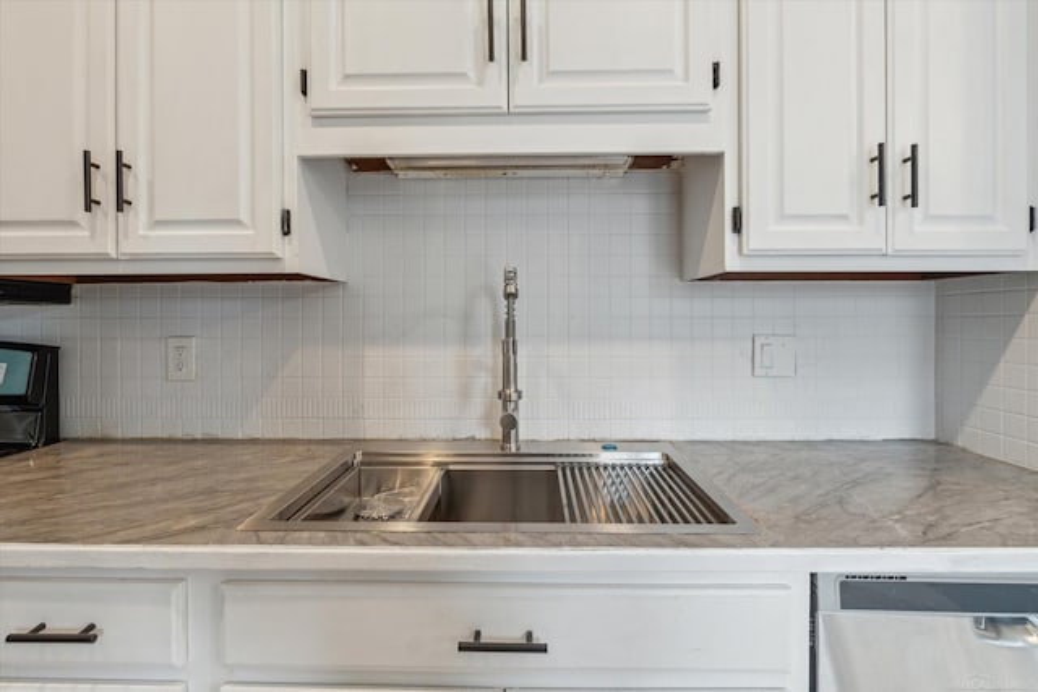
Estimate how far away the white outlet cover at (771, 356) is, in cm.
154.8
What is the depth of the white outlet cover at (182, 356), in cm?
157.4
